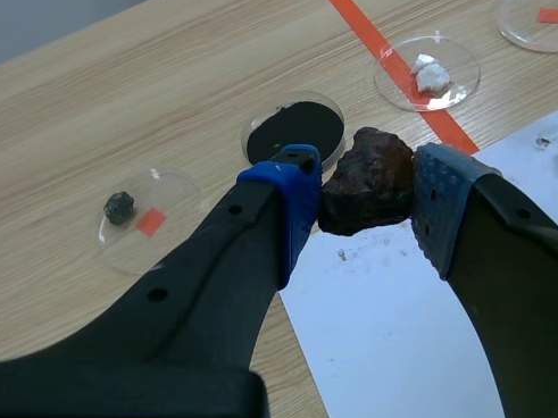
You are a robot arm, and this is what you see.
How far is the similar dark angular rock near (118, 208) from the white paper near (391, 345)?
Roughly 23.5 centimetres in a straight line.

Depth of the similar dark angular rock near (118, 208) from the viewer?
35.7 centimetres from the camera.

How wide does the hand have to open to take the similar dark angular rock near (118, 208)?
Roughly 2.5 centimetres.

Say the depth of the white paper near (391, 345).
28.0 centimetres.

